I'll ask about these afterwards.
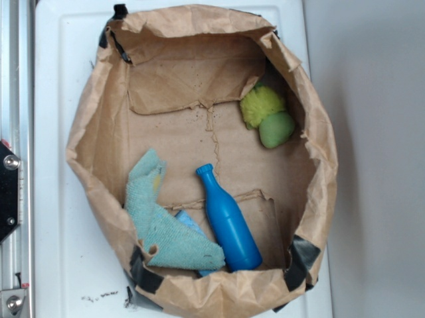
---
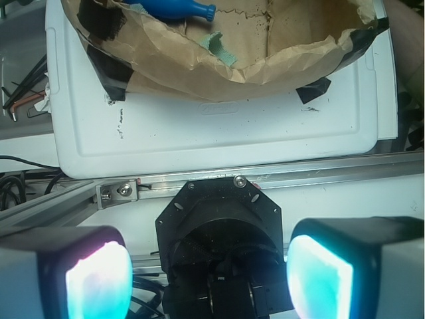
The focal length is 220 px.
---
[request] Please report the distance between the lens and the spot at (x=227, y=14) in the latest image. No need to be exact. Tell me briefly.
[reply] 249 mm from the camera.
